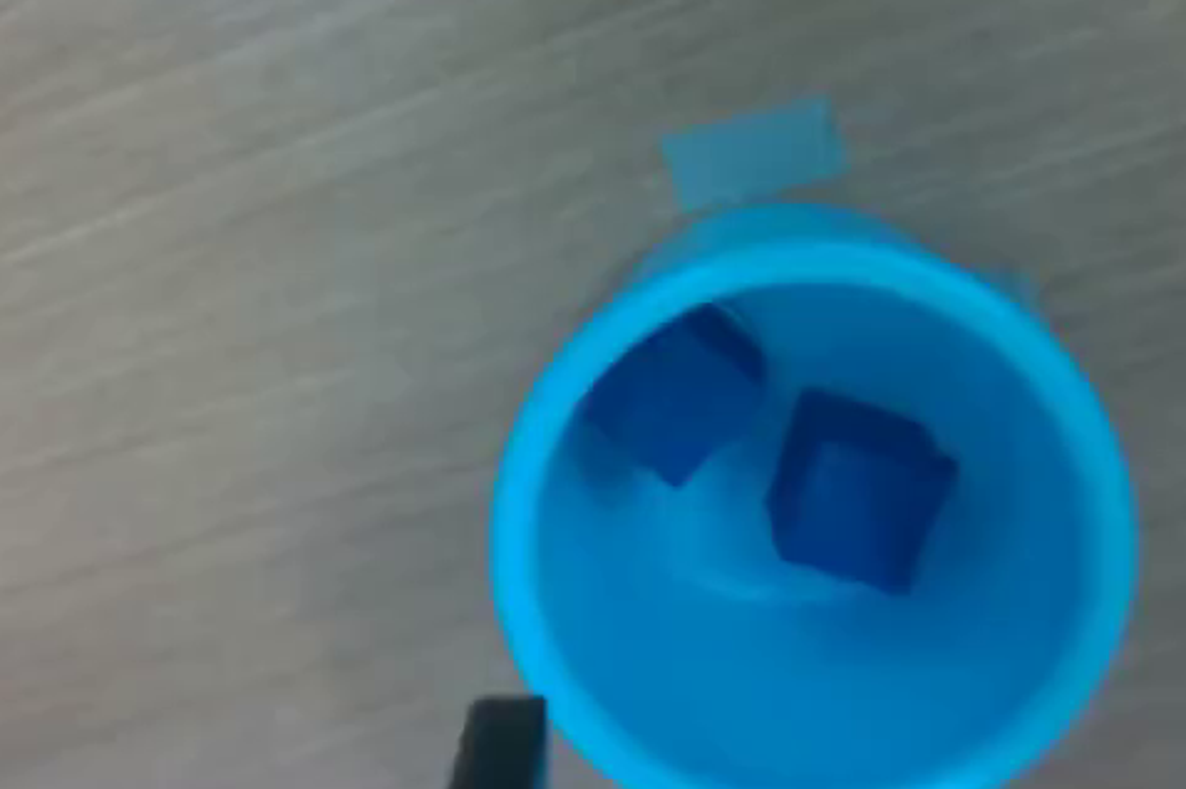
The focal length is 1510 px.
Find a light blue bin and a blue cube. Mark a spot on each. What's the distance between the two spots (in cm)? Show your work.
Light blue bin: pixel (708, 668), depth ~ 28.1 cm
Blue cube: pixel (862, 482), depth ~ 27.7 cm
Gap across the image ~ 4.5 cm
Depth gap = 28.1 - 27.7 = 0.4 cm
Total distance = sqrt(gap across the image**2 + depth gap**2) = sqrt(4.5**2 + 0.4**2) = 4.5 cm
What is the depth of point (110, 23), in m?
0.292
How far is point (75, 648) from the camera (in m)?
0.322
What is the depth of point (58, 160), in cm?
29.8
